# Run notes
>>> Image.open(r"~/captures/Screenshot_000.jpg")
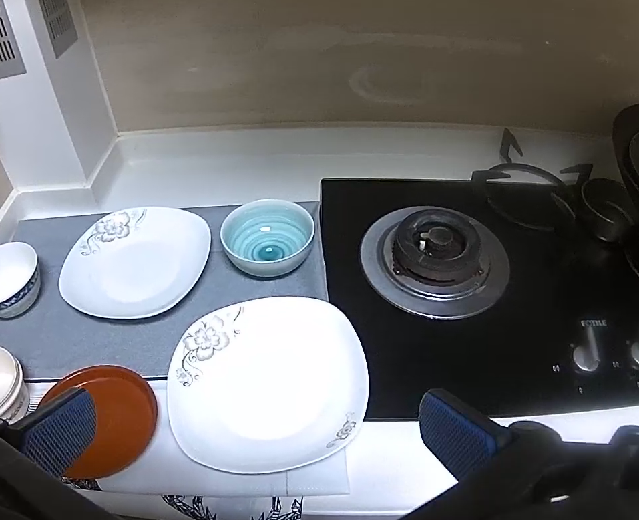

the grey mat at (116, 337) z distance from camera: 22.4in
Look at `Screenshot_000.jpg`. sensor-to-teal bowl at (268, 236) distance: 26.7in
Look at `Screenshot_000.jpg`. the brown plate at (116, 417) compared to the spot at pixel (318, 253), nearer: the brown plate at (116, 417)
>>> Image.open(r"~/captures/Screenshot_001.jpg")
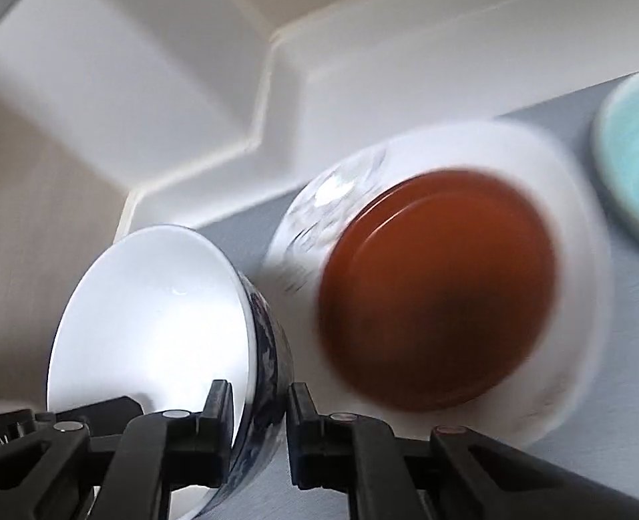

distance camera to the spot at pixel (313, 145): 16.8in
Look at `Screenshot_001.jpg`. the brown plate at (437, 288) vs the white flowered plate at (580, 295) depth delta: 2.5in
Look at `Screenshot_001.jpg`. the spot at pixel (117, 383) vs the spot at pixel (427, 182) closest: the spot at pixel (117, 383)
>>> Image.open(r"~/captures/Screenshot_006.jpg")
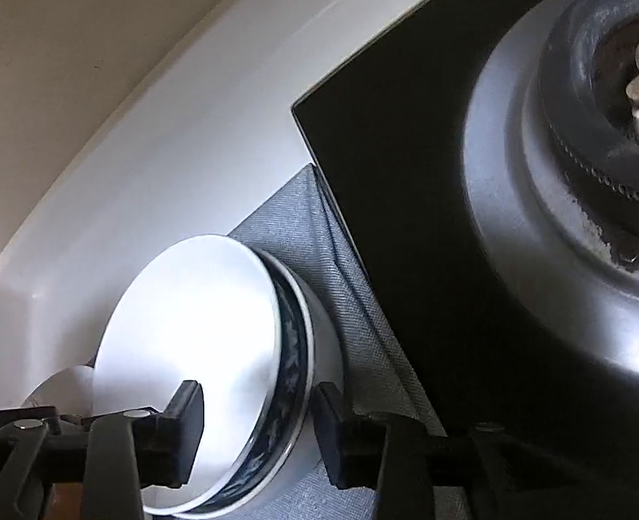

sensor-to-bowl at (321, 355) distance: 6.7in
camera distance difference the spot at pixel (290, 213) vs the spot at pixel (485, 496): 7.8in
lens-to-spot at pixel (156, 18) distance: 12.6in
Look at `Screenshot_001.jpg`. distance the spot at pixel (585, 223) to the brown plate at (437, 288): 3.8in
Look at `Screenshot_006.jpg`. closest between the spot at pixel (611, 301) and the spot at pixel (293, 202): the spot at pixel (611, 301)
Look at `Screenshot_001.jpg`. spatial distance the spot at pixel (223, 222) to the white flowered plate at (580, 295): 11.6in
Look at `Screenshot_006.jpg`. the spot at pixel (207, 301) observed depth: 7.1in
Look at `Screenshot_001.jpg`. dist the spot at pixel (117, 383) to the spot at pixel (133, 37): 9.5in
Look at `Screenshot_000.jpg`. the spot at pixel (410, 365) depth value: 21.4in
